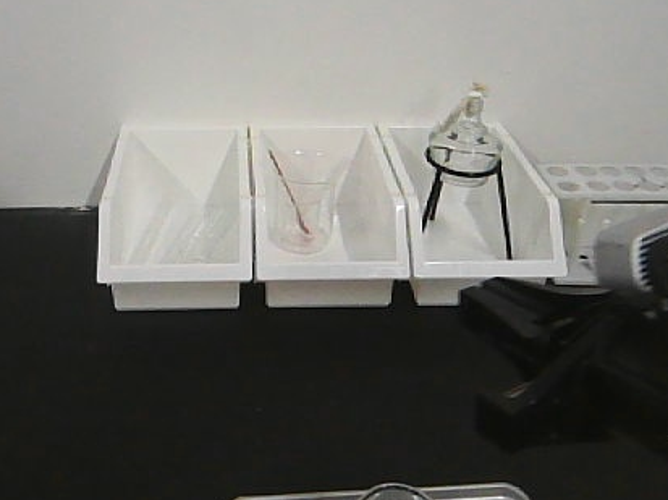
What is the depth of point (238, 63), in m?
0.95
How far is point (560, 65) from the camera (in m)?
0.96
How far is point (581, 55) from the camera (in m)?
0.96
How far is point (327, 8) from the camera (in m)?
0.92
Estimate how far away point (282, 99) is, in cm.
96.7
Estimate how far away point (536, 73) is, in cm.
96.4
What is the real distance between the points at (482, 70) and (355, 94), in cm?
15.5
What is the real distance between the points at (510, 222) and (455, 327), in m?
0.51
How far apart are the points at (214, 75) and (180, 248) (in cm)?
20.9
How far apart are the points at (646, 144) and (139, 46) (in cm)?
64.4
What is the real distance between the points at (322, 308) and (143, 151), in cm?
29.9
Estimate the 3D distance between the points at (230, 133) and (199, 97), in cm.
5.8
